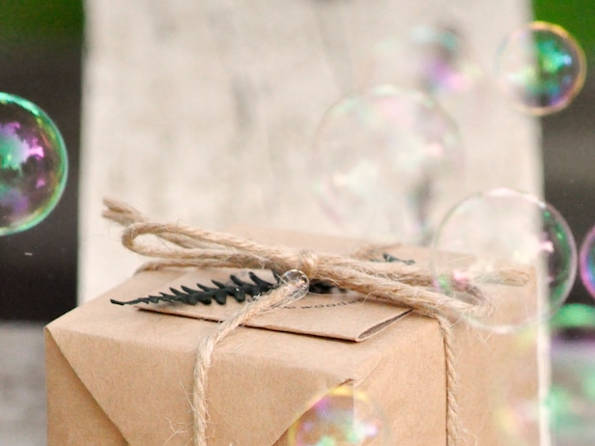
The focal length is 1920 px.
Please work out how wide the large transparent bubble near <385, 163> is. (in inches) Answer in JSON.
Answer: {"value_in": 2.3}
